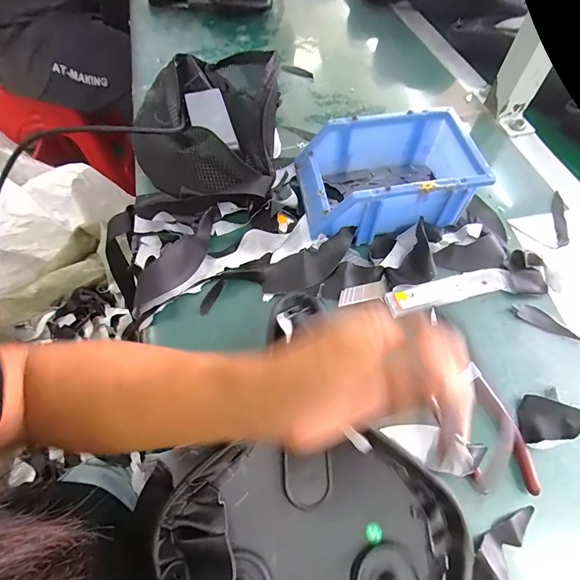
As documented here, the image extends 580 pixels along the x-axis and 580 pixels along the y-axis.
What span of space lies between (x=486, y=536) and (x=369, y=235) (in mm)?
275

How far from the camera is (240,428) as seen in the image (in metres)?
0.207

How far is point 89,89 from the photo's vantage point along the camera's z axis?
1048mm

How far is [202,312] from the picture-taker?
352 millimetres

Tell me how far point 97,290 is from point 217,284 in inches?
20.60

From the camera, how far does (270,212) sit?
15.47 inches

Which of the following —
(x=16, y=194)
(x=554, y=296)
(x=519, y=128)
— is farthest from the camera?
(x=16, y=194)

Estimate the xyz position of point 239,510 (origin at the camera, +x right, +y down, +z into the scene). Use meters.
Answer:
(-0.032, 0.141, 0.222)

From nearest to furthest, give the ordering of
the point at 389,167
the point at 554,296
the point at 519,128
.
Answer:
the point at 554,296 → the point at 389,167 → the point at 519,128

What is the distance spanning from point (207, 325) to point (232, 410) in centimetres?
15.7

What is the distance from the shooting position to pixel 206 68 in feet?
1.759

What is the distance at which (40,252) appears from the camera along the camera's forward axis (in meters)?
0.808

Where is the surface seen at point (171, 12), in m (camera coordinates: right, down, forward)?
(-0.248, -0.583, 0.728)

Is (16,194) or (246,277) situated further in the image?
(16,194)

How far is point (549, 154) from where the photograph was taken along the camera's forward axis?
475 mm

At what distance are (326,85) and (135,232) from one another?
555 mm

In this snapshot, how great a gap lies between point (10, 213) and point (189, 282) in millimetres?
671

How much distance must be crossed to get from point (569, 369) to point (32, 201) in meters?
0.981

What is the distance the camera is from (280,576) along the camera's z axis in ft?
0.705

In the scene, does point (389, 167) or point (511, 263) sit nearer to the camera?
point (511, 263)

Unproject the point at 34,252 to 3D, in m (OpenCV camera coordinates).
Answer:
(-0.593, -0.086, 0.806)

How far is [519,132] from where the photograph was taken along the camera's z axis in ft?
1.594

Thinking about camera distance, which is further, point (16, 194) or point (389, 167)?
point (16, 194)
